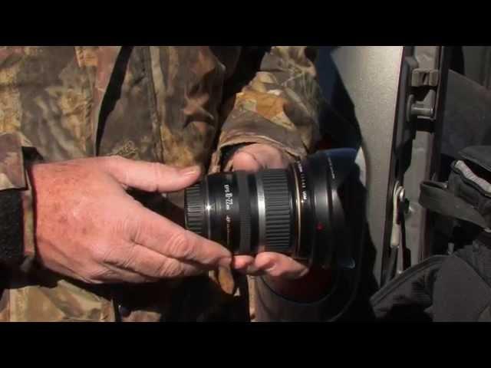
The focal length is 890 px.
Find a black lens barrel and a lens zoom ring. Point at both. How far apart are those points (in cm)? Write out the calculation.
Black lens barrel: pixel (277, 208), depth ≈ 78.2 cm
Lens zoom ring: pixel (277, 210), depth ≈ 78.2 cm
Offset in the image plane ≈ 0.1 cm
Depth offset = 78.2 - 78.2 = 0.0 cm
Straight-line distance = √(offset in the image plane² + depth offset²) = √(0.1² + 0.0²) = 0.1 cm
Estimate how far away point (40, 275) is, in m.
0.781
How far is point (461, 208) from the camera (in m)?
0.900
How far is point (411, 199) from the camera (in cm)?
102.0
